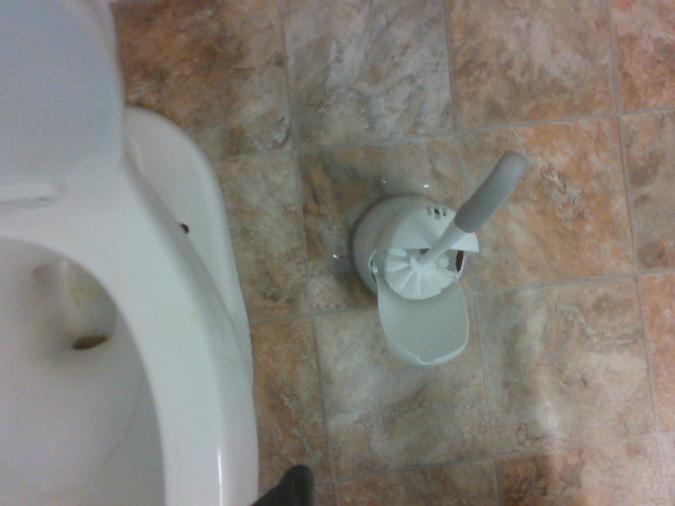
distance from camera to pixel <237, 487>?
Answer: about 400 millimetres
distance from camera to pixel <184, 338>?
Answer: about 395 millimetres
distance from camera to the brush holder at pixel <423, 325>?
Answer: about 646 millimetres
distance from camera to pixel <164, 26>?
Answer: about 776 millimetres
